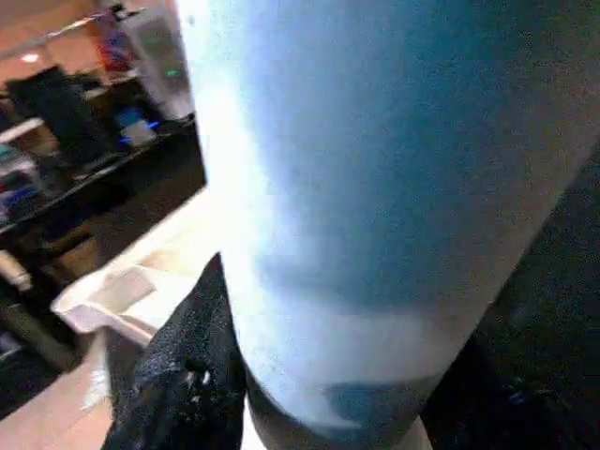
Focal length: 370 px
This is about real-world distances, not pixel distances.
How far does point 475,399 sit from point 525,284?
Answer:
18.6 cm
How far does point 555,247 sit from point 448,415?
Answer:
21.4 cm
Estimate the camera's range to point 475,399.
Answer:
6.8 cm
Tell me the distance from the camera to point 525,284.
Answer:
22.2 cm
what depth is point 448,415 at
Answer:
7.3 cm
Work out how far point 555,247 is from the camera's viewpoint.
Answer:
23.6 cm
